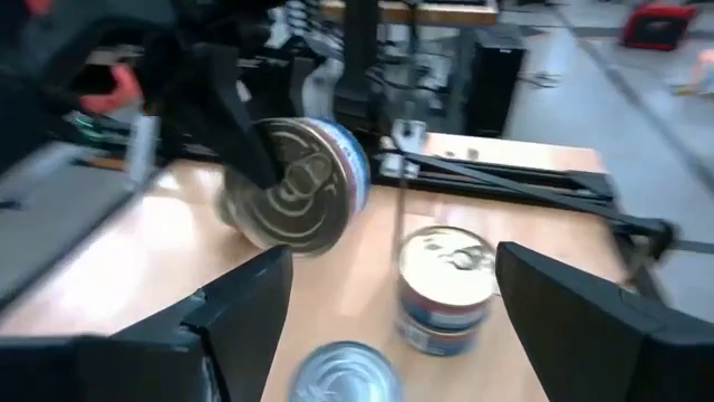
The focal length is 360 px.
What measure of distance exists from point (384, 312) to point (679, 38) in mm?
4922

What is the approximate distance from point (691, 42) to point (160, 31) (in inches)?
208.88

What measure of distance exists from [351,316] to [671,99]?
12.199 feet

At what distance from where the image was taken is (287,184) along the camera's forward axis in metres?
0.205

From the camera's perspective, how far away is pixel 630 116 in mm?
2733

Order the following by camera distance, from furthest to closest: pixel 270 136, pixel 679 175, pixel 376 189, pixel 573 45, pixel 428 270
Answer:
pixel 573 45 > pixel 679 175 > pixel 376 189 > pixel 428 270 > pixel 270 136

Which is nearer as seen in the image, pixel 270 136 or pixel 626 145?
pixel 270 136

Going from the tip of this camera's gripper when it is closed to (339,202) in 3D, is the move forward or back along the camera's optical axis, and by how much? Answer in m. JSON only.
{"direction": "forward", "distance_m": 0.084}

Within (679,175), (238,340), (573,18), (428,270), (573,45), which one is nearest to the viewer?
(238,340)

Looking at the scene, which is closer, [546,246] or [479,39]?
[546,246]

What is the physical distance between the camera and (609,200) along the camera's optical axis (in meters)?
0.538

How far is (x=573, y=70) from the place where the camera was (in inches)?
138.37

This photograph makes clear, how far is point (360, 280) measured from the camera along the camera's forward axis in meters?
0.454

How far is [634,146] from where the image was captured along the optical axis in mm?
2394

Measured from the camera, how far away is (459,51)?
2.272 metres

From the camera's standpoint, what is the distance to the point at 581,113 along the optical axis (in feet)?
9.164

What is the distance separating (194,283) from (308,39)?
0.345 meters

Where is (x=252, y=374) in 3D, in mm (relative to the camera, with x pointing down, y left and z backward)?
(40, 24, -82)

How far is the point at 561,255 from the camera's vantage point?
47.3 cm

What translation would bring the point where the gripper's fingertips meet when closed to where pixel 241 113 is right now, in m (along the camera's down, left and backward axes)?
(-0.064, 0.072, -0.081)

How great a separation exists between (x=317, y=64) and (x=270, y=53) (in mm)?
43

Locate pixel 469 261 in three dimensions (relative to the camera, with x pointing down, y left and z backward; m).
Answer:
(0.052, -0.093, -0.304)

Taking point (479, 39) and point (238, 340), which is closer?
point (238, 340)

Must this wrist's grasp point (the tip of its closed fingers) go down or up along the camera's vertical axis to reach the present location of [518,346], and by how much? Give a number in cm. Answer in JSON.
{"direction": "down", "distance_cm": 11.8}

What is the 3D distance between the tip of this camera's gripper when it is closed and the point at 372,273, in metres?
0.362

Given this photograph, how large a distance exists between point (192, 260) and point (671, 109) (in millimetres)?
3603

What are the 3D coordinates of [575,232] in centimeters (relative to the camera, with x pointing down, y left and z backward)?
(4.6, -30.5, -50.6)
